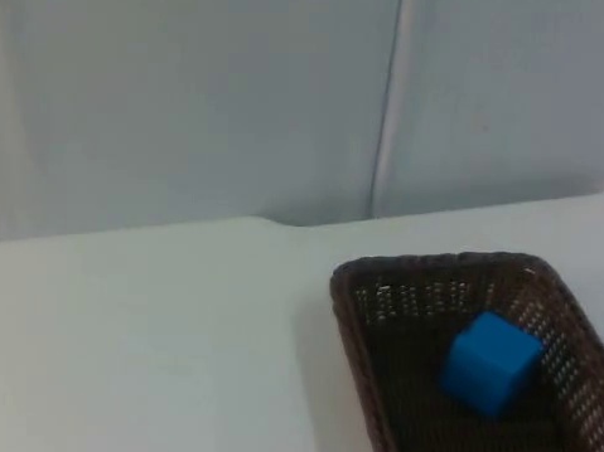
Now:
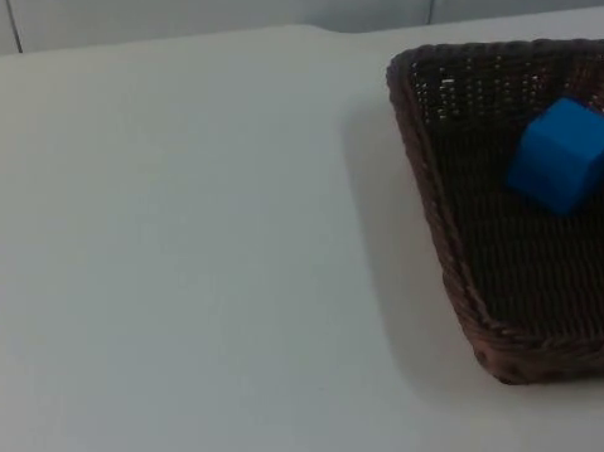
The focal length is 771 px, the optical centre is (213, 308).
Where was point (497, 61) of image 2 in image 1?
[427, 270]
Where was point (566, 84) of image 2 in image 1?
[490, 290]
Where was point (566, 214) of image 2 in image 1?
[494, 416]
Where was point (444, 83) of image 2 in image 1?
[381, 290]
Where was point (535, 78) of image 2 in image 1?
[462, 285]
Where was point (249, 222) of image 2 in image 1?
[207, 417]
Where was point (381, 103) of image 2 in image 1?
[327, 297]
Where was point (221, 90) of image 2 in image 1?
[181, 281]
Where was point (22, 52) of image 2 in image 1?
out of view
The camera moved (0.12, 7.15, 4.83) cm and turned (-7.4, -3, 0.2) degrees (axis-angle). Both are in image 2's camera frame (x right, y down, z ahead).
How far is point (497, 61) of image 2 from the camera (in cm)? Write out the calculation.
In image 1: (427, 270)
Lens distortion: small
Without the rotation = (427, 270) rotated by (7.4, 3, -0.2) degrees = (475, 167)
Parallax in y = 167 - 61 = 106 px
Pixels from centre = 167 - 308 = -141 px
Depth = (focal length · move down - pixels from centre · move ahead) / parallax = (771 · 7.15 - (-141) · 4.83) / 106 = (5512.65 - (-681.03)) / 106 = 6193.68 / 106 = 58.4 cm
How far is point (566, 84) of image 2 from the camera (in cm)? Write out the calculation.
In image 1: (490, 290)
Lens distortion: small
Without the rotation = (490, 290) rotated by (7.4, 3, -0.2) degrees = (540, 187)
Parallax in y = 187 - 84 = 103 px
Pixels from centre = 187 - 308 = -121 px
Depth = (focal length · move down - pixels from centre · move ahead) / parallax = (771 · 7.15 - (-121) · 4.83) / 103 = (5512.65 - (-584.43)) / 103 = 6097.08 / 103 = 59.2 cm
